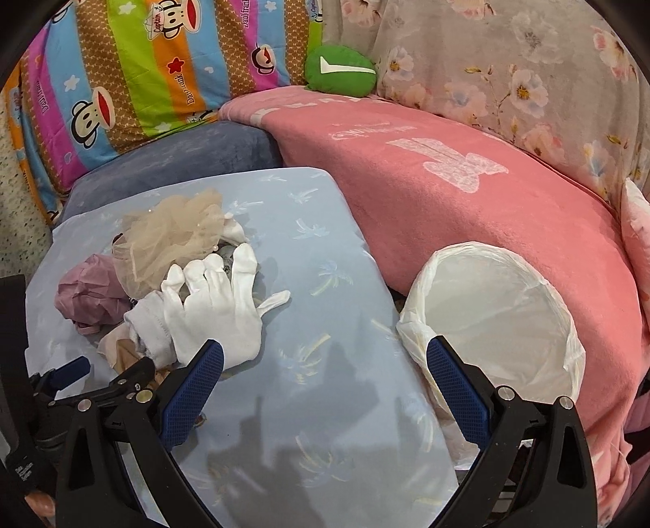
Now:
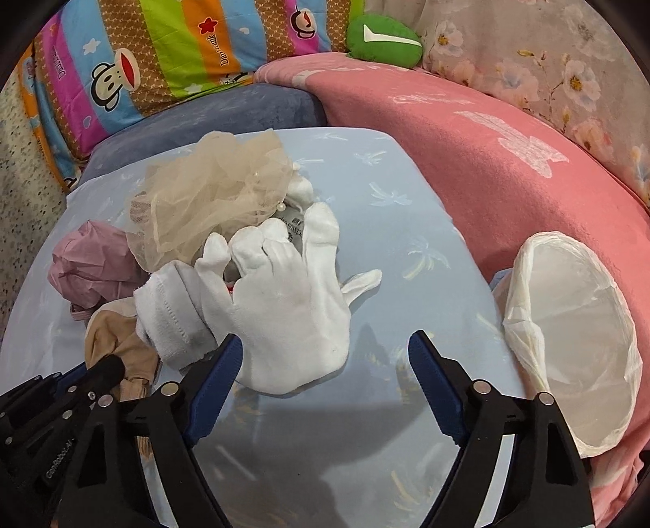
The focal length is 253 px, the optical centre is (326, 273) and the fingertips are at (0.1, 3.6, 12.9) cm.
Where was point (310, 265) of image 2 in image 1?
[235, 287]
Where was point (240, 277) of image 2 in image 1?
[189, 294]
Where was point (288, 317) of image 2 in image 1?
[219, 322]
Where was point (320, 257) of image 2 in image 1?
[243, 282]
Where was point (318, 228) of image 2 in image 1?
[242, 262]
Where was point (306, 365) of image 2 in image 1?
[228, 355]
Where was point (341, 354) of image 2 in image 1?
[254, 348]
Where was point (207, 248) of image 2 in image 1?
[169, 274]
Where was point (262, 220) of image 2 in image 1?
[205, 255]
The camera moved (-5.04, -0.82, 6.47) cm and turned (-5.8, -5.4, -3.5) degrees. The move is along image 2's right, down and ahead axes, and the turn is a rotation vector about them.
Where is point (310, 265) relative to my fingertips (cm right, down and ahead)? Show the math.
In image 1: (235, 287)
Lens distortion: too large to triangulate
Estimated depth ≈ 14.4 cm
Right of the camera = (x - centre x) * depth / focal length = (310 - 326) * 14.4 / 253 = -0.9 cm
Down from the camera = (y - centre y) * depth / focal length = (265 - 273) * 14.4 / 253 = -0.5 cm
From the fingertips = (right, down, depth) - fingertips = (-0.9, -0.5, 14.4) - (0.1, 3.6, 12.9) = (-1.0, -4.1, 1.5) cm
Between the fingers? no
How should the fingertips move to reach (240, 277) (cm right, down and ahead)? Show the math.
In image 1: (189, 294)
Lens distortion: too large to triangulate
Estimated depth ≈ 13.3 cm
Right of the camera ≈ -4.7 cm
Down from the camera ≈ 0.2 cm
From the fingertips = (right, down, depth) - fingertips = (-4.7, 0.2, 13.3) - (0.1, 3.6, 12.9) = (-4.8, -3.4, 0.4) cm
Between the fingers? no
